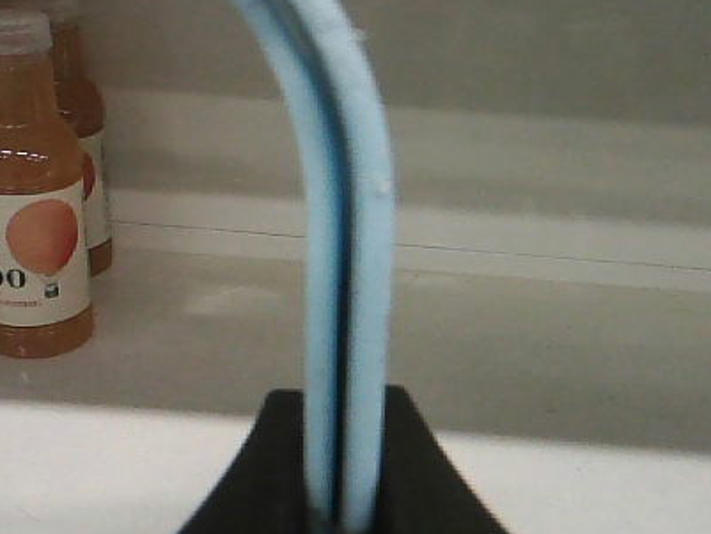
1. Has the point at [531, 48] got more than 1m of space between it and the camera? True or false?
false
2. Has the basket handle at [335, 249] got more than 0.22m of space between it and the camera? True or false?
false
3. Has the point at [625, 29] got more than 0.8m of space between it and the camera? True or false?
false
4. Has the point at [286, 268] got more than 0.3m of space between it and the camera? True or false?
true
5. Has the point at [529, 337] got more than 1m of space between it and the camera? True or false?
false
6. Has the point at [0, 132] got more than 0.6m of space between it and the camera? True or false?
false
